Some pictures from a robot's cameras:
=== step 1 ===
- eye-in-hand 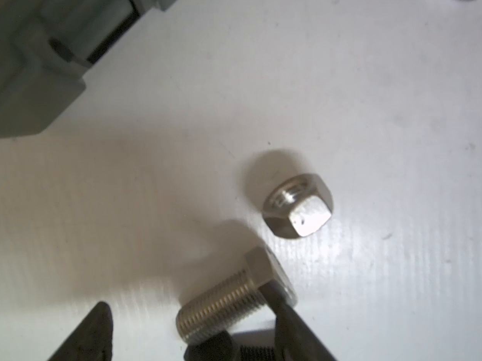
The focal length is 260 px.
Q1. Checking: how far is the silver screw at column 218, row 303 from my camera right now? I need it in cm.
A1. 11.3 centimeters or so.

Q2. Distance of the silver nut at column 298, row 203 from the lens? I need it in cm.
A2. Depth: 9.3 centimeters.

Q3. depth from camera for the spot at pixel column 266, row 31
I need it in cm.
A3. 10.0 centimeters or so.

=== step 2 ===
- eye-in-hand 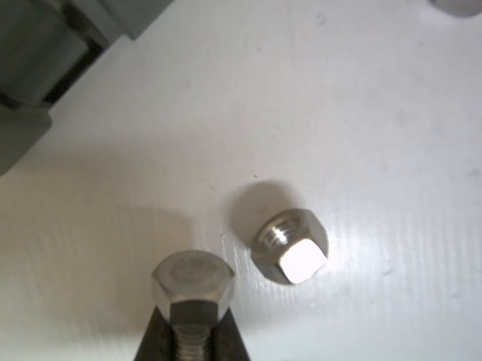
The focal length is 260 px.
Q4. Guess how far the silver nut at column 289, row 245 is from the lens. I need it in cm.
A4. About 8.4 centimeters from the camera.

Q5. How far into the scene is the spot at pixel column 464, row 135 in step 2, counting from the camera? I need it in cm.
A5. I'd estimate 10.9 centimeters.

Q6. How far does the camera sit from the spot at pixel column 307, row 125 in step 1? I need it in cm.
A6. Approximately 10.9 centimeters.

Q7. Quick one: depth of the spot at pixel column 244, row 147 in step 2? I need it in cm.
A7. The spot at pixel column 244, row 147 in step 2 sits about 9.6 centimeters away.

